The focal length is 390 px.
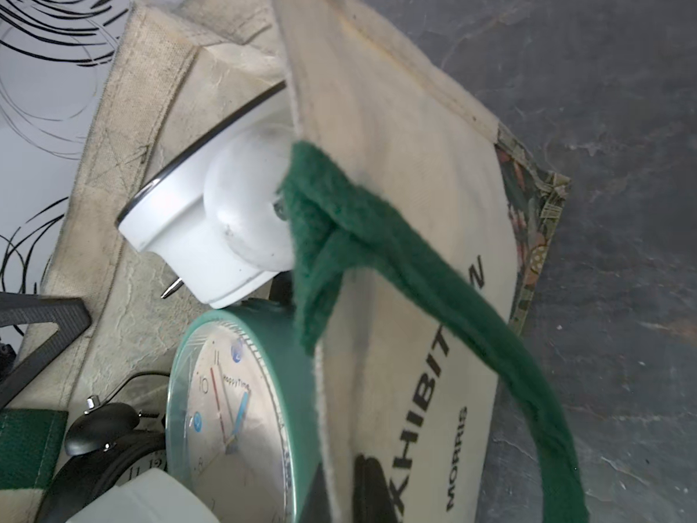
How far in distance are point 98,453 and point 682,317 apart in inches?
13.06

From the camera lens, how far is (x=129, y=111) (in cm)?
20.8

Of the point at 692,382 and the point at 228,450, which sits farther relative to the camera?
the point at 692,382

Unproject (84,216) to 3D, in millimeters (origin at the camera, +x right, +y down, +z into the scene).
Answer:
(-147, -23, 214)

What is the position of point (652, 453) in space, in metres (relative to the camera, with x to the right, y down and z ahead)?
(0.171, 0.101, 0.222)

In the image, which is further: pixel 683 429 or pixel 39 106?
pixel 39 106

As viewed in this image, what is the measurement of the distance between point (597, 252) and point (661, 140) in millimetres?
76

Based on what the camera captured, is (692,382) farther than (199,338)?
Yes

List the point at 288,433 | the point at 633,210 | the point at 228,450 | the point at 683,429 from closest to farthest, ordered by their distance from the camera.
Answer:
the point at 288,433 < the point at 228,450 < the point at 683,429 < the point at 633,210

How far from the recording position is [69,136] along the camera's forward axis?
0.612 metres

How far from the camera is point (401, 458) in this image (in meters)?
0.104

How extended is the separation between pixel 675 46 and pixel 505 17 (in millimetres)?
133

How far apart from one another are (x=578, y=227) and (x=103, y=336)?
30.9cm

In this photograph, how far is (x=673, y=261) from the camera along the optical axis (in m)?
0.234

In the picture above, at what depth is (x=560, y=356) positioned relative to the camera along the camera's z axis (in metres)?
0.259

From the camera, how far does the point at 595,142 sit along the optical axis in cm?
27.4

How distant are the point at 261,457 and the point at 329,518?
9.6cm

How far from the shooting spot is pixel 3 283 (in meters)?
0.595

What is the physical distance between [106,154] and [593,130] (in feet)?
1.035

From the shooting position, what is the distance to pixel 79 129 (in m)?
0.617

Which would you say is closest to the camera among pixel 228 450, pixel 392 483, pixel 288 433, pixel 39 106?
pixel 392 483

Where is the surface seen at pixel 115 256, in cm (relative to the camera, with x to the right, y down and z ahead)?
(-13.3, -0.2, 22.0)

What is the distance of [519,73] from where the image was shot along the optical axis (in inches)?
12.61
